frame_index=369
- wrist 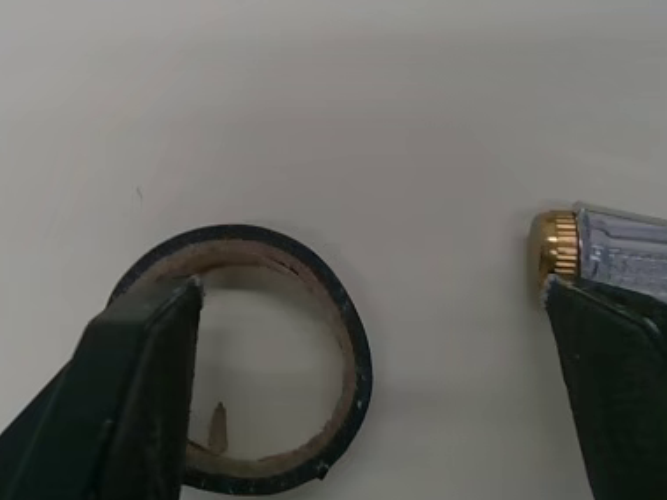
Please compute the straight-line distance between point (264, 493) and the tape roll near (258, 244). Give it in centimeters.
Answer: 4 centimetres
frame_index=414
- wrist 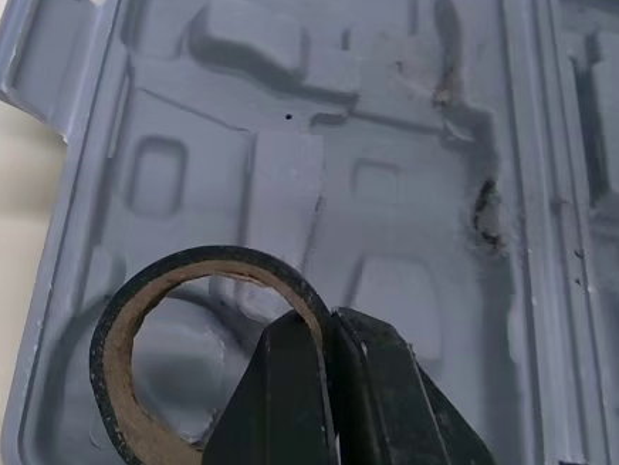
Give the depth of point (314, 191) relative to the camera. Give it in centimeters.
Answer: 14 centimetres
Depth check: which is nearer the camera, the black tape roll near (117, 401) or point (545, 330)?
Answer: the black tape roll near (117, 401)
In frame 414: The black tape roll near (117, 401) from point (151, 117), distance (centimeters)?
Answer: 9 centimetres
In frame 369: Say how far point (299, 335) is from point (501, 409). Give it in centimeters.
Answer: 3 centimetres
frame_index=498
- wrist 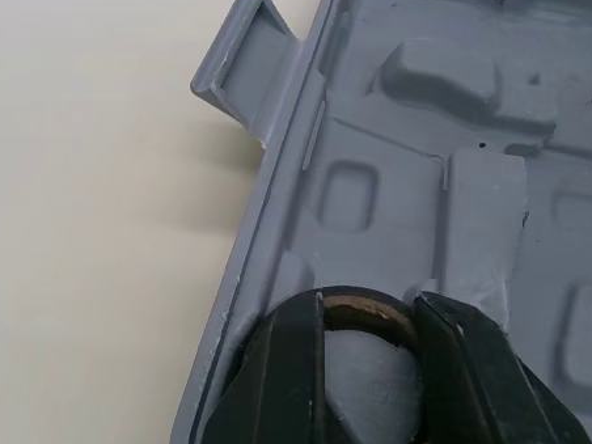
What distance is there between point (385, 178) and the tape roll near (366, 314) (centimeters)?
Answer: 5 centimetres
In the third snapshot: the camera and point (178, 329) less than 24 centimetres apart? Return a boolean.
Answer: true
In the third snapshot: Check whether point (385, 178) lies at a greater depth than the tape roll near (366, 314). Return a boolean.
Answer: true
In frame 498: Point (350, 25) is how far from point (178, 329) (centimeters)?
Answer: 12 centimetres
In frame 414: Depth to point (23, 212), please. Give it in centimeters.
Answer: 14 centimetres
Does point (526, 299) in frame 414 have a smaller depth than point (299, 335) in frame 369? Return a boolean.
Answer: false
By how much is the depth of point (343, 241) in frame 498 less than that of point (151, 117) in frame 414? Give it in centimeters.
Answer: 3 centimetres
